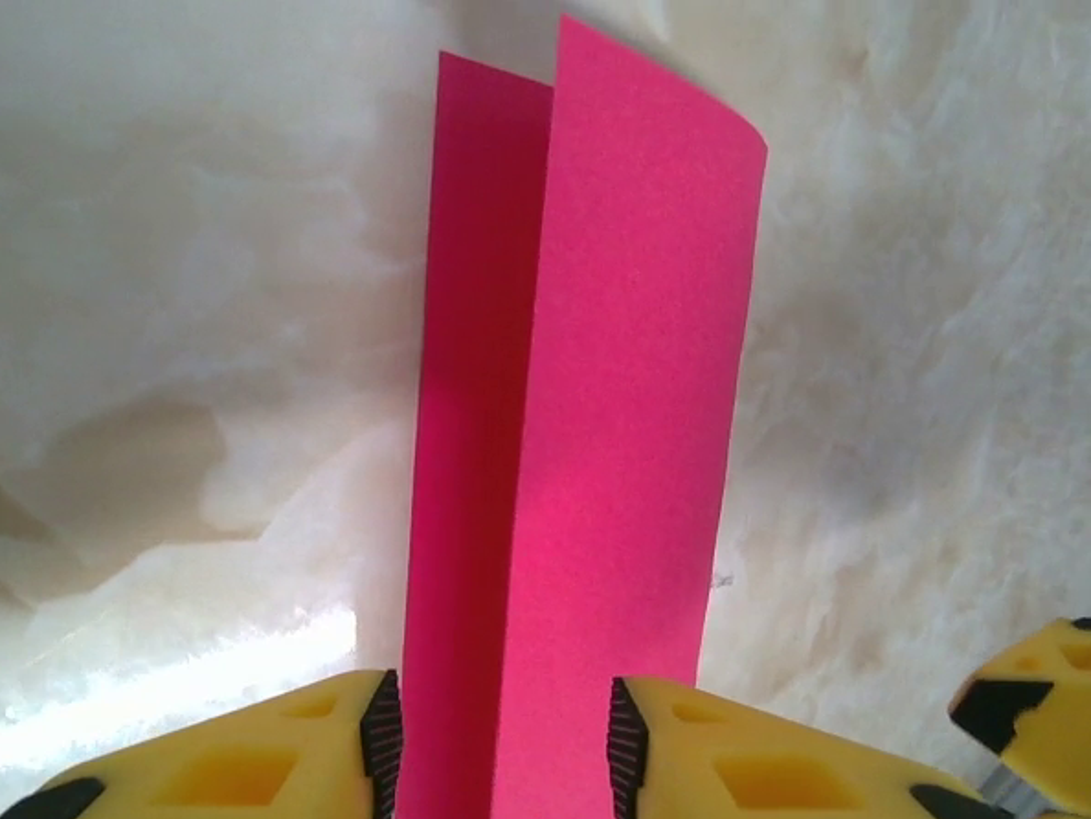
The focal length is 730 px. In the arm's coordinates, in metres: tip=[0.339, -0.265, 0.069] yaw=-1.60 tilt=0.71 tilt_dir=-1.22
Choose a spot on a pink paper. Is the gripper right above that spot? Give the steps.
Pink paper: at (592, 594)
Going straight down, the gripper lands at: (326, 581)
Error right in the picture ≈ 0.065 m
Error up in the picture ≈ -0.017 m
Picture right, in the arm's axes = (cos(yaw), sin(yaw)) = (cos(-1.60), sin(-1.60)) = (-0.029, -1.000)
Picture up, in the arm's axes = (-sin(yaw), cos(yaw)) = (1.000, -0.029)
Move = error right × picture right + error up × picture up = 0.065 × (-0.029, -1.000) + (-0.017) × (1.000, -0.029) = (-0.019, -0.065) m
Target = tip + move = (0.339, -0.265) + (-0.019, -0.065) = (0.320, -0.330) m
Distance to move = √((-0.019)² + (-0.065)²) = 0.068 m
Lined up (within 0.02 m)? 0.068 ≥ 0.02, so no
